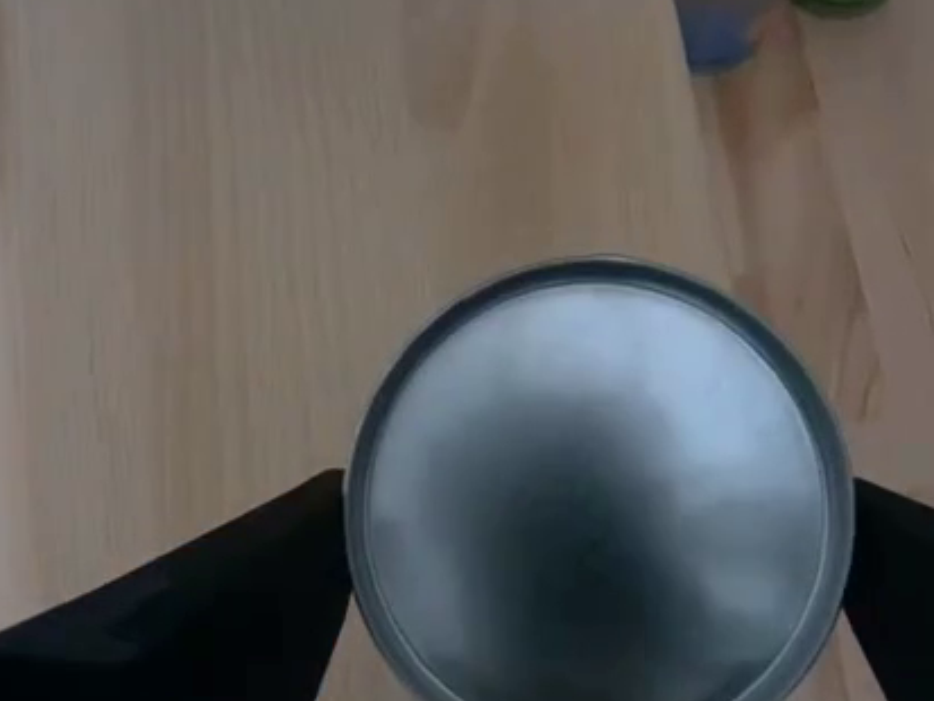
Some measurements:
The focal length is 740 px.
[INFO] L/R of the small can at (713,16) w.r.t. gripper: right
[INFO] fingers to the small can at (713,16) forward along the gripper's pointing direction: 26.6 cm
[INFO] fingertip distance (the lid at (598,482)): 1.3 cm
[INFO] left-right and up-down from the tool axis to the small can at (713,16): 6.6 cm to the right, 10.0 cm up
